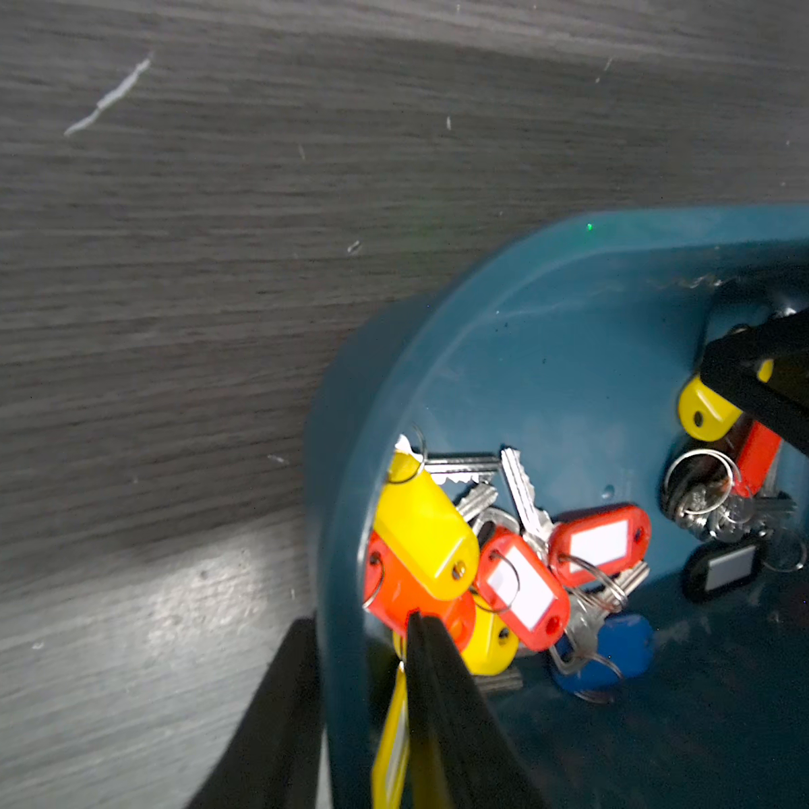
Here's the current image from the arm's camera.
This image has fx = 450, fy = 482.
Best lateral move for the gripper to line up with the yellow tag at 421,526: right.
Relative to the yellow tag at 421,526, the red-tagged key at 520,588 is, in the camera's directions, 3.1 cm to the right, 2.2 cm down and 1.8 cm forward.
